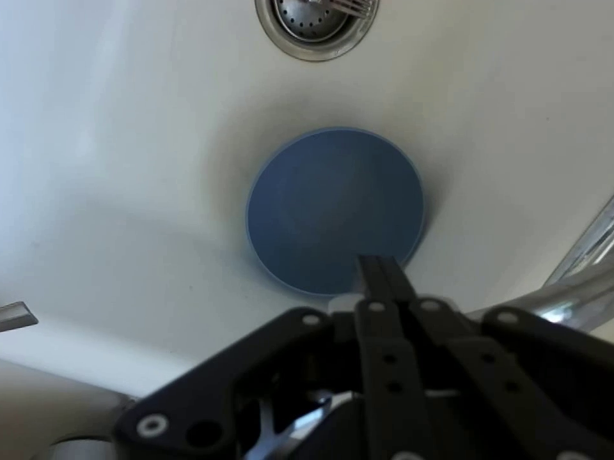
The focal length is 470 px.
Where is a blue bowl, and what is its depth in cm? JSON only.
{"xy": [336, 207], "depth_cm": 49.1}
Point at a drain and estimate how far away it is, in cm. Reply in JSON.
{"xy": [309, 23], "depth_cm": 43.7}
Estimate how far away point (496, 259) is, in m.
0.392
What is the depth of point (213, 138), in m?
0.466
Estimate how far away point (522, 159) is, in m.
0.395
